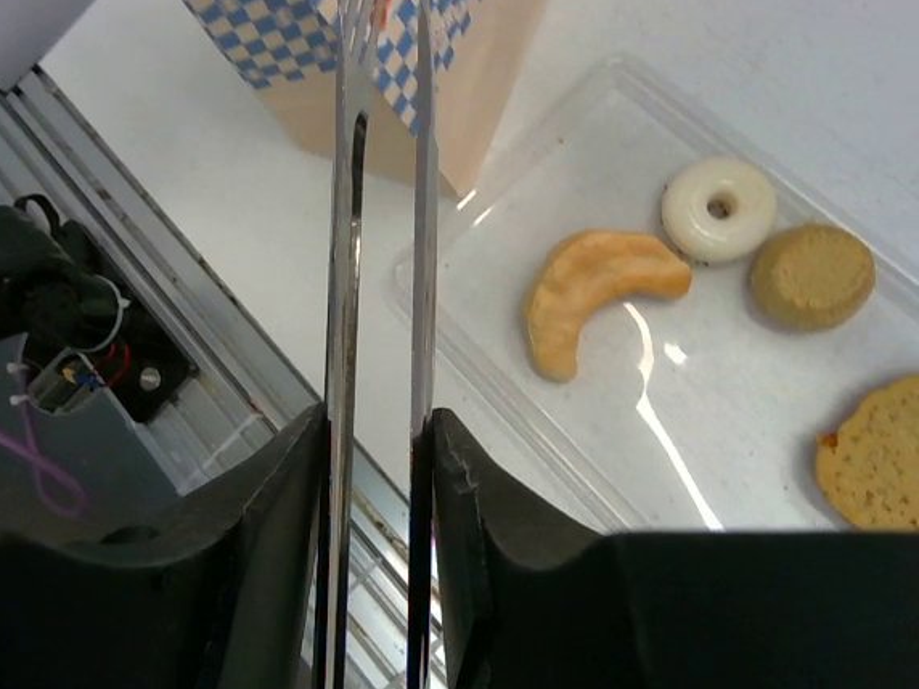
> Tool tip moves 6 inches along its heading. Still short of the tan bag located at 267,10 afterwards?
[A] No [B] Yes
B
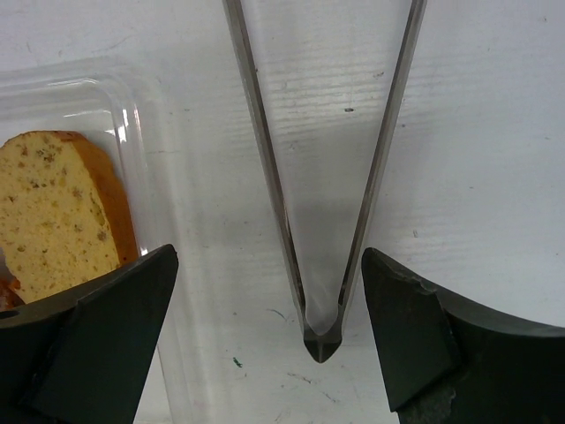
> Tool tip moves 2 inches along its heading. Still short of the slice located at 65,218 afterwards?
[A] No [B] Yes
A
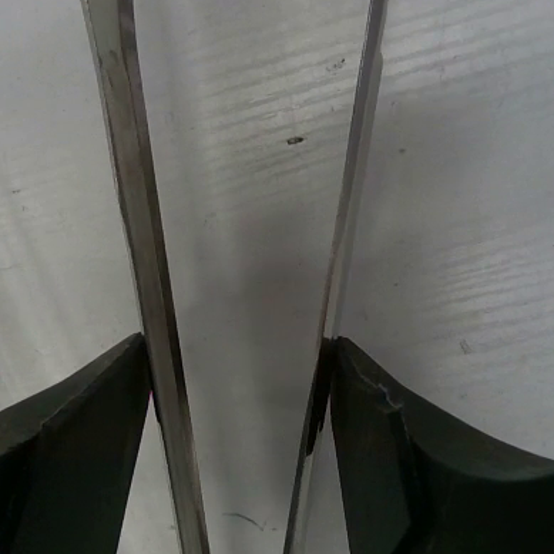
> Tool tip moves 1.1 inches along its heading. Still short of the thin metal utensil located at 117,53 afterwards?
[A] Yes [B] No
A
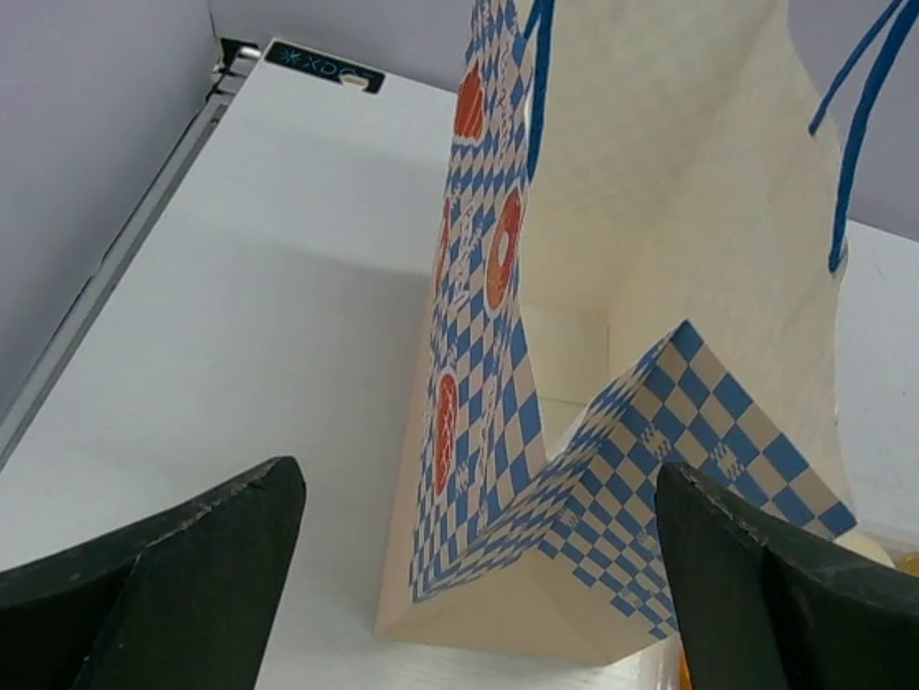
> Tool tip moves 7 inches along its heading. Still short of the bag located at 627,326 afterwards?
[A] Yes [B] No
A
